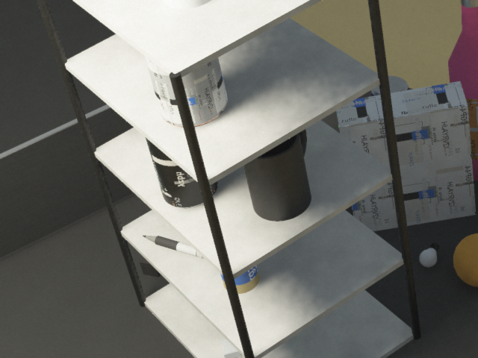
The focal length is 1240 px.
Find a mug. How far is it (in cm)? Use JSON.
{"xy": [280, 180], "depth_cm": 134.6}
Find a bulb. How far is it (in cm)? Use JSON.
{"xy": [429, 255], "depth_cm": 166.4}
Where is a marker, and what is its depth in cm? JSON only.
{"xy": [173, 245], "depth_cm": 157.4}
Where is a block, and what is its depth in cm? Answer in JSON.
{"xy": [229, 350], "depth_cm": 160.5}
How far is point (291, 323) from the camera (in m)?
1.45
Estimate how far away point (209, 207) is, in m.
1.26
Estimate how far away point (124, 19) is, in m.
1.24
